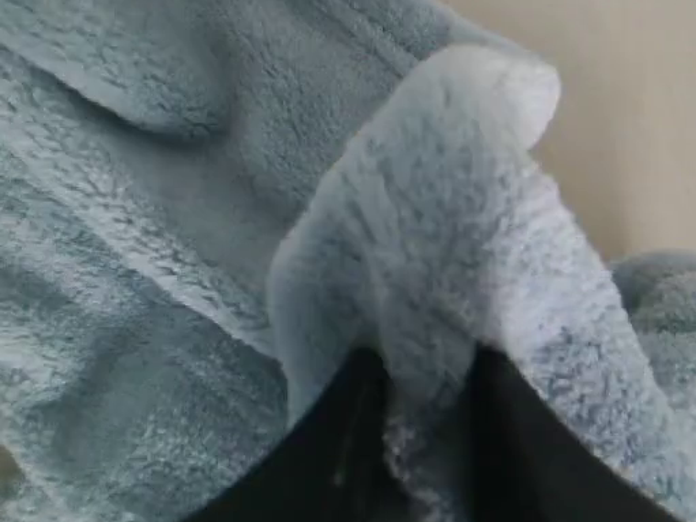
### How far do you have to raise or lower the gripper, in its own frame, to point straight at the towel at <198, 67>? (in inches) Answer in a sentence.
The gripper should go 1.8 inches up.

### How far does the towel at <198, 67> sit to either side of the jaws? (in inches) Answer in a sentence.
I'd say 2.6 inches to the left.

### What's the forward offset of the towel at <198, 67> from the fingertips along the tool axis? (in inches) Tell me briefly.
About 3.7 inches along the axis.

